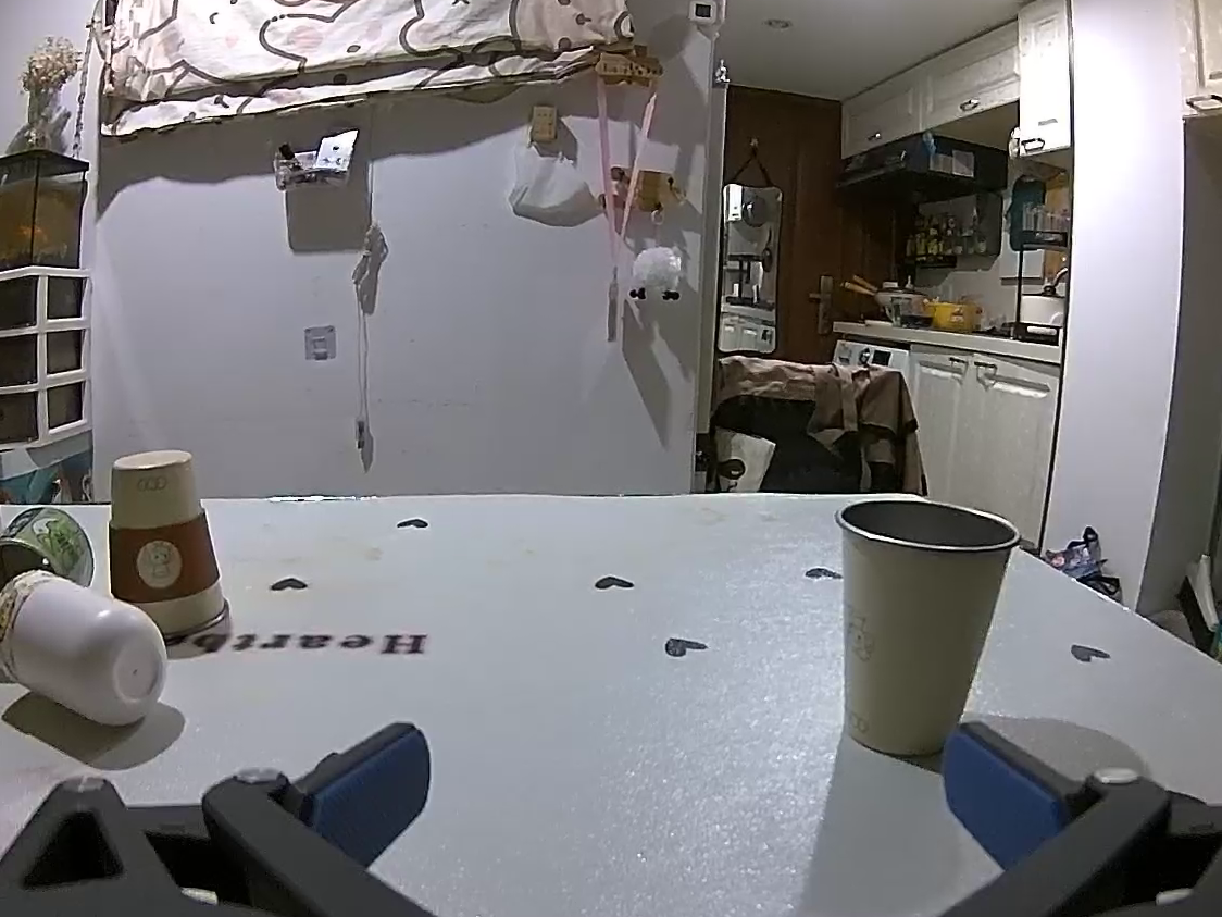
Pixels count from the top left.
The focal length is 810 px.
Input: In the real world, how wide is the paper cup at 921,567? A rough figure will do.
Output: 0.06 meters.
